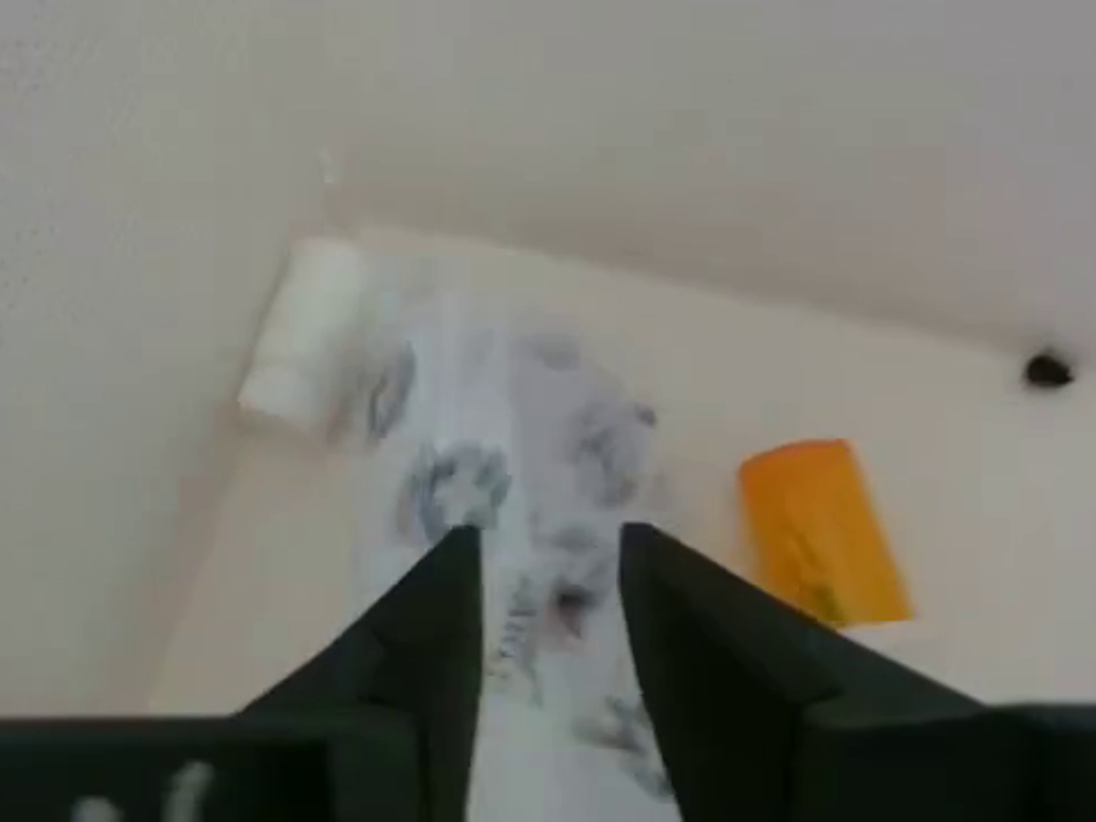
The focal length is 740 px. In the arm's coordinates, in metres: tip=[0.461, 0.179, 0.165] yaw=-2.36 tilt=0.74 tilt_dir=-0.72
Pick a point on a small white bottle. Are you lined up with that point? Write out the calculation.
Small white bottle: pixel (300, 368)
Where the gripper would land, going straight down: (536, 648)
Error right in the image ≈ -0.082 m
Error up in the image ≈ 0.096 m
Image right, in the arm's axes = (cos(yaw), sin(yaw)) = (cos(-2.36), sin(-2.36)) = (-0.710, -0.704)
Image up, in the arm's axes = (-sin(yaw), cos(yaw)) = (0.704, -0.710)
Move = error right · image right + error up · image up = -0.082 · (-0.710, -0.704) + 0.096 · (0.704, -0.710) = (0.126, -0.010) m
Target = tip + move = (0.461, 0.179) + (0.126, -0.010) = (0.587, 0.169) m
Length of the move = √(0.126² + (-0.010)²) = 0.126 m
Lined up (within 0.02 m)? 0.126 ≥ 0.02, so no
